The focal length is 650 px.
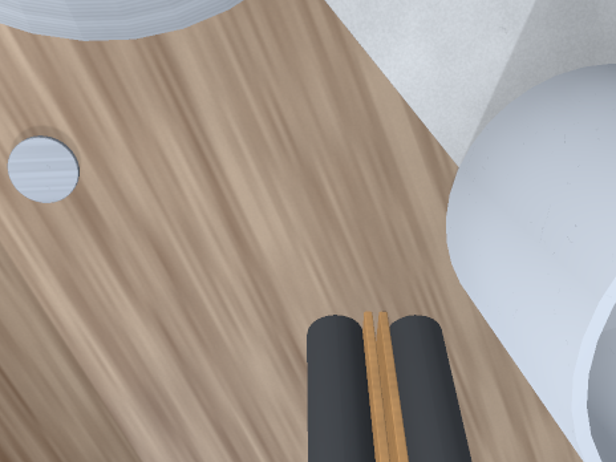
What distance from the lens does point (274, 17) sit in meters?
0.174

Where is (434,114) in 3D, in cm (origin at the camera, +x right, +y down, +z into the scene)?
(3.6, -3.3, 18.7)

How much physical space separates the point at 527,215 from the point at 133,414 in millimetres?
143

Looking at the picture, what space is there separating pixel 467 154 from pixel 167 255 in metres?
0.094

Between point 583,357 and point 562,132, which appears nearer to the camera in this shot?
point 583,357

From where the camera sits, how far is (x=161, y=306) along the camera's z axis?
0.203 m

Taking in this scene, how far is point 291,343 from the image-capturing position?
213 mm

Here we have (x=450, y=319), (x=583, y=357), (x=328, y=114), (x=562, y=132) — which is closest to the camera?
(x=583, y=357)

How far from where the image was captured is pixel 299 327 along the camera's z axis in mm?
211

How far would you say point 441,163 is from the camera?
19.5 cm

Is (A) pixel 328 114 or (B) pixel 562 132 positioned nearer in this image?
(B) pixel 562 132

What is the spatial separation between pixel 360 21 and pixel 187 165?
0.205 feet

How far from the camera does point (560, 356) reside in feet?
0.423

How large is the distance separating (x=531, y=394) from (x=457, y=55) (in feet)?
0.400

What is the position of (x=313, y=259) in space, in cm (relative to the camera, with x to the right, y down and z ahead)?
(0.2, 0.9, 20.2)

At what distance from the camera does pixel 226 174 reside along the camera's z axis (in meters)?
0.189

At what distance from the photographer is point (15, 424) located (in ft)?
0.704
